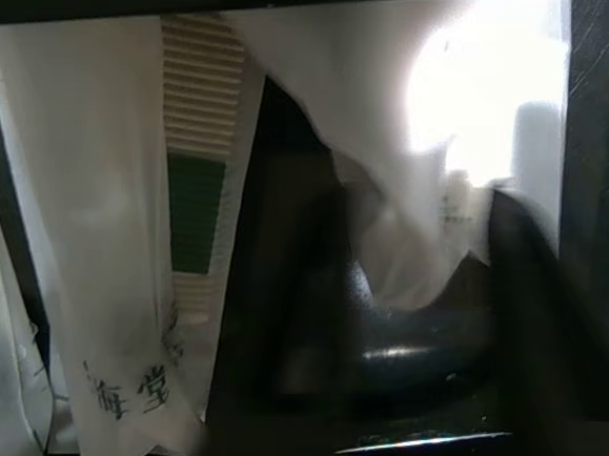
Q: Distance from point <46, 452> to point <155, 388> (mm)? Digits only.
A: 35
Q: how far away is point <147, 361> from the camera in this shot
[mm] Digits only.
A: 169
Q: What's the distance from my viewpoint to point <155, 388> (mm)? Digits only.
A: 170
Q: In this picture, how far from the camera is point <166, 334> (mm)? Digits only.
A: 169
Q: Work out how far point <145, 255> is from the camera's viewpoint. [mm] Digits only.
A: 159
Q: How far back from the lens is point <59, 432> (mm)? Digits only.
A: 179
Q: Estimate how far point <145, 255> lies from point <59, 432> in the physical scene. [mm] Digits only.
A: 57
